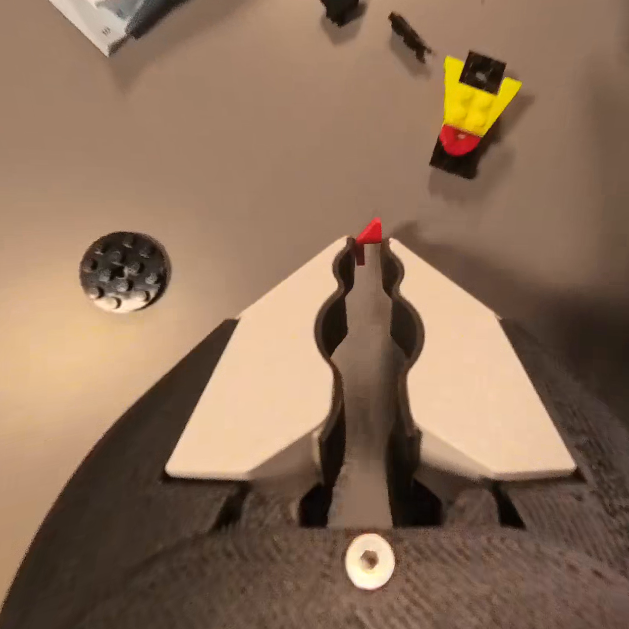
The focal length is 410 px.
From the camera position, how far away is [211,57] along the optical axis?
0.17 meters

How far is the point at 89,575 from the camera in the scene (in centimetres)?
6.0

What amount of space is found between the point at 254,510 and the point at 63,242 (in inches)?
6.20

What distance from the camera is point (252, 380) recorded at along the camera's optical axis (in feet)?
0.28

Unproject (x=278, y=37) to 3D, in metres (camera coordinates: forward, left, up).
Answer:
(0.166, 0.014, 0.117)

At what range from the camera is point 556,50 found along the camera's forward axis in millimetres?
152

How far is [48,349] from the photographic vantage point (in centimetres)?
18.1

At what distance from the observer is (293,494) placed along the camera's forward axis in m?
0.07

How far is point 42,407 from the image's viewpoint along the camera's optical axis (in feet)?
0.59

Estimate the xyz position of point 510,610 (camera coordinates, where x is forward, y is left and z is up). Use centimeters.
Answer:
(4.6, -2.3, -3.3)

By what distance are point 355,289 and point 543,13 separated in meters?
0.14

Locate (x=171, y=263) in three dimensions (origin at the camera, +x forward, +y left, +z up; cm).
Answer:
(17.4, 5.5, 2.2)

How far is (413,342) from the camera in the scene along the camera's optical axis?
101 mm

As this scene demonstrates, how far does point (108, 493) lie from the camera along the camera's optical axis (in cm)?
6.8
